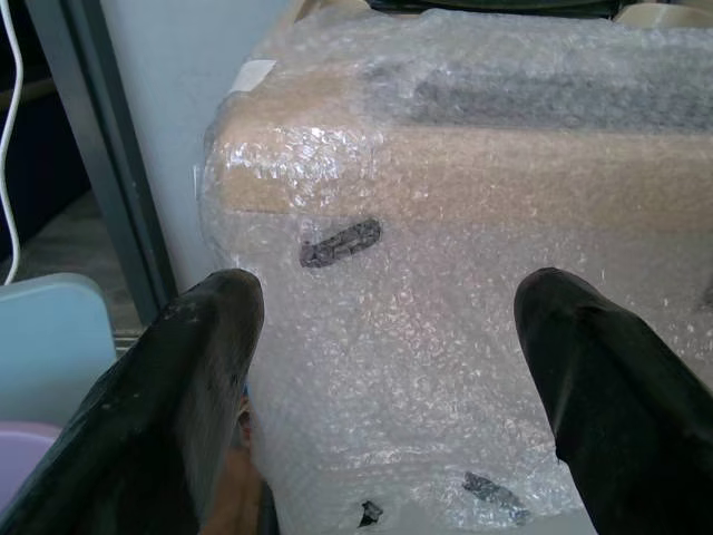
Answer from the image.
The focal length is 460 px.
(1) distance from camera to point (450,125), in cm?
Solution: 25.1 centimeters
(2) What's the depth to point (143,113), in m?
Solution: 0.755 meters
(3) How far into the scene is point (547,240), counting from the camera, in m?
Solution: 0.259 meters
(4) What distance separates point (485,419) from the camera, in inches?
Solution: 12.2 inches
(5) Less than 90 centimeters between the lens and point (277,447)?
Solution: yep
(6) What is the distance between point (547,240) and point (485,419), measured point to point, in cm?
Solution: 13.3 centimeters
